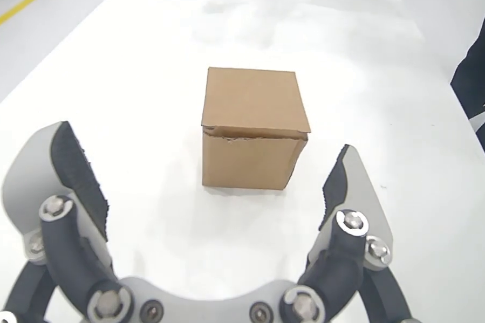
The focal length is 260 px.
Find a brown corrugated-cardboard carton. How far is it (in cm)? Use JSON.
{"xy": [256, 129], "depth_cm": 19.3}
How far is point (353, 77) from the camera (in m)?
0.36
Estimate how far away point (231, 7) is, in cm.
48.5
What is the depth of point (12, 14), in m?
1.79
